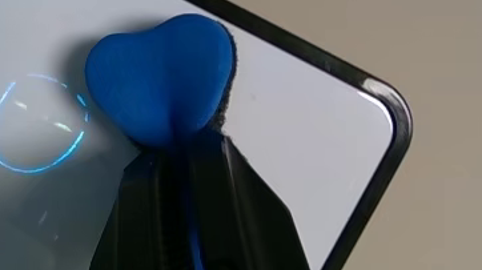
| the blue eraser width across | 0.037 m |
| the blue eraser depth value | 0.134 m |
